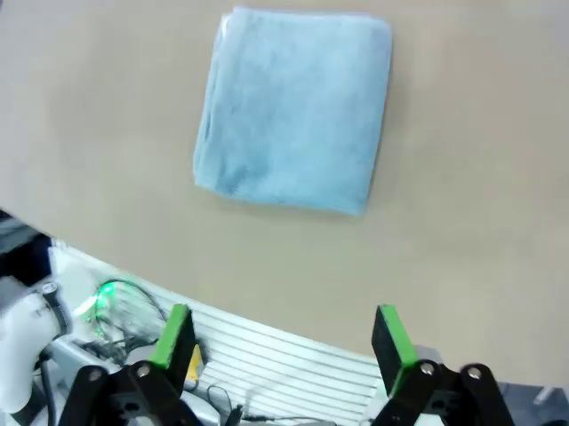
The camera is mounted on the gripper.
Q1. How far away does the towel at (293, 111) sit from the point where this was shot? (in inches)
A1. It's roughly 11.9 in from the lens.

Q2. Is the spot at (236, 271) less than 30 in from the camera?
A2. Yes

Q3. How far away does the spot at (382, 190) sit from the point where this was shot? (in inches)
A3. Looks like 12.0 in.

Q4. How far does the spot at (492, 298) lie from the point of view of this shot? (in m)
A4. The camera is 0.304 m from the spot at (492, 298).

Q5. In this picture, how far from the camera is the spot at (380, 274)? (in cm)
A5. I'd estimate 33.2 cm.

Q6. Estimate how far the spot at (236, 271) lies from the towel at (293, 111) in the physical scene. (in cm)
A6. Estimated: 19.6 cm.

